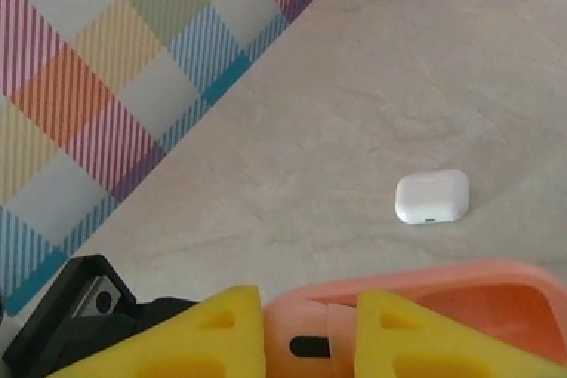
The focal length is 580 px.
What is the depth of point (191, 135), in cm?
70.5
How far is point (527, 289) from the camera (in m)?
0.094
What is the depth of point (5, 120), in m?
0.625
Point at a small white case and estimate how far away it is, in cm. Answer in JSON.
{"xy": [433, 197], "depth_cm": 45.9}
